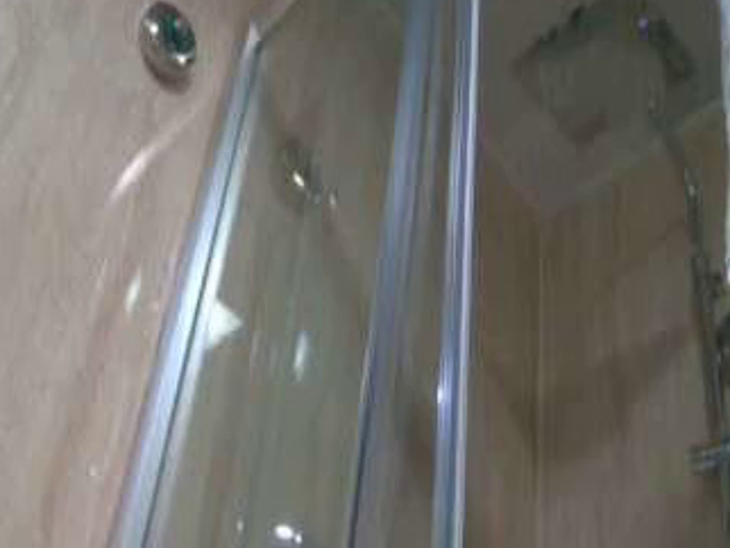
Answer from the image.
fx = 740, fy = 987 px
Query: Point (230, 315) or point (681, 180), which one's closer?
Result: point (230, 315)
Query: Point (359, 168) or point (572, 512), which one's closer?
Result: point (359, 168)
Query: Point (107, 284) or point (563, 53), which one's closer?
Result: point (107, 284)
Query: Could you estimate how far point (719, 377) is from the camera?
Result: 1.27m
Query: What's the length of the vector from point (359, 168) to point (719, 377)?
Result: 0.77m
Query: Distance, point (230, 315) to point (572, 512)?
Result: 0.78m
